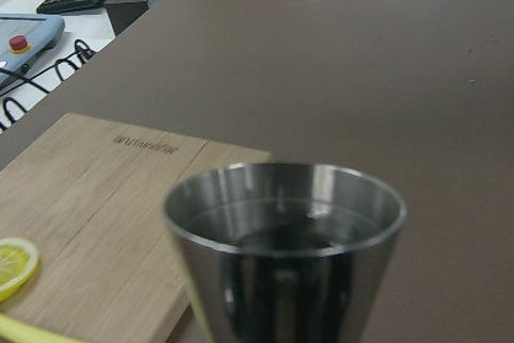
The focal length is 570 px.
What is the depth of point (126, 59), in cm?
70.8
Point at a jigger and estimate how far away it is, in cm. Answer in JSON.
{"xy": [287, 272], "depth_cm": 9.3}
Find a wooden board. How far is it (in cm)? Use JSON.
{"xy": [81, 193], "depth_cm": 48.4}
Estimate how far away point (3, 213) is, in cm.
48.1
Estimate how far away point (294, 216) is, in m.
0.131
